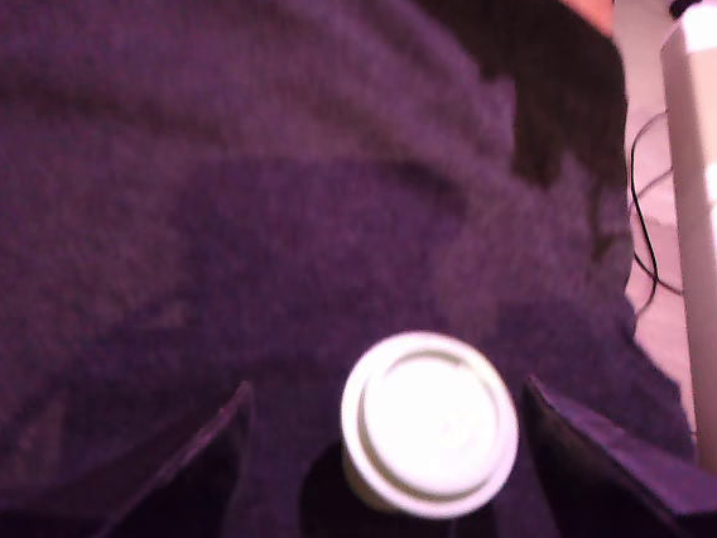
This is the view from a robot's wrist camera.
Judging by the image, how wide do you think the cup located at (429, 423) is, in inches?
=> 1.4 in
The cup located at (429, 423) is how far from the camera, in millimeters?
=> 109 mm
